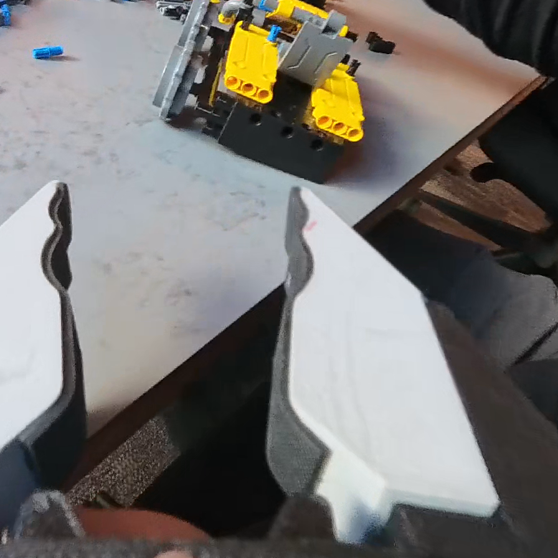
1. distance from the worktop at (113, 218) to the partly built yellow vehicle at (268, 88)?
~9.7 cm
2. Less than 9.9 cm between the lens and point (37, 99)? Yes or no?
No
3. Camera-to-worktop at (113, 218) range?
~18.7 cm
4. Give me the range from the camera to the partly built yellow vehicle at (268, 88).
~22.9 cm
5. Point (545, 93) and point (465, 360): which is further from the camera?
Point (545, 93)
